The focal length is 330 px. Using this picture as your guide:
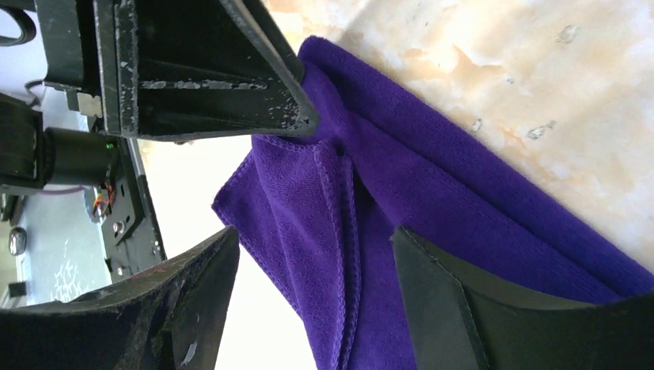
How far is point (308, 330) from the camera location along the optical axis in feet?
0.596

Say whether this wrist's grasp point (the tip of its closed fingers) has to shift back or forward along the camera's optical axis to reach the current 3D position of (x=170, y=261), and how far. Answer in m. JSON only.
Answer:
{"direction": "back", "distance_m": 0.048}

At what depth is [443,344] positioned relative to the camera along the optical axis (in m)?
0.090

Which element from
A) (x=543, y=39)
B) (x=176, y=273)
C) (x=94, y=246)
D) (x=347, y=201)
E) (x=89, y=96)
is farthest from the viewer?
(x=94, y=246)

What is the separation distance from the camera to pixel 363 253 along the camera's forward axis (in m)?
0.172

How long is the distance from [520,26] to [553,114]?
0.135 feet

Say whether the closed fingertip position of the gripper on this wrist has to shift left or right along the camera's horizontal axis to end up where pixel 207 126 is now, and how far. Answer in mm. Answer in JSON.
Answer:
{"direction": "left", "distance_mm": 46}

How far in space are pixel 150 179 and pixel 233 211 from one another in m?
0.172

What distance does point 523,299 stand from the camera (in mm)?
70

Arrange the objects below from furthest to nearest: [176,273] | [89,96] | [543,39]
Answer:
[543,39], [89,96], [176,273]

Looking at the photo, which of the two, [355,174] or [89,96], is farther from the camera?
[355,174]

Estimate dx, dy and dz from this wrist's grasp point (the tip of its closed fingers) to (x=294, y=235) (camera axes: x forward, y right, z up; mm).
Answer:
(43, -15, -7)

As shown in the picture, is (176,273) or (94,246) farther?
(94,246)

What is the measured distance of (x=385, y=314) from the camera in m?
0.165

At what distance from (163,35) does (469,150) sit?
0.127 metres

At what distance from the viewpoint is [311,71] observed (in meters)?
0.189

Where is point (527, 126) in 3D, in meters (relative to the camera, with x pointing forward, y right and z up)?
(0.138, 0.084, 0.025)

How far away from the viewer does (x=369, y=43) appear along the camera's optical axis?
0.615ft

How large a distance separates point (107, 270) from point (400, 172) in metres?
0.402

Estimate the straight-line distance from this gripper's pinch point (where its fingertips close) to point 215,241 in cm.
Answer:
4.6

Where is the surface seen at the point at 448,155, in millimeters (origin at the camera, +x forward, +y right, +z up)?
(150, 54, 14)

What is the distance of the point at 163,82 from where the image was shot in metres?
0.118

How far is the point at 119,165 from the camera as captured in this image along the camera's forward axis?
38.1 cm

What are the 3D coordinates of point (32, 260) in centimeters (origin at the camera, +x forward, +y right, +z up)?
(62.8, -56.3, -14.1)

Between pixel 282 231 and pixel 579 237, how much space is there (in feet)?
0.463

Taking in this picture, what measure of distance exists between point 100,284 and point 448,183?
0.450 meters

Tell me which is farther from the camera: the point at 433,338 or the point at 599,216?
the point at 599,216
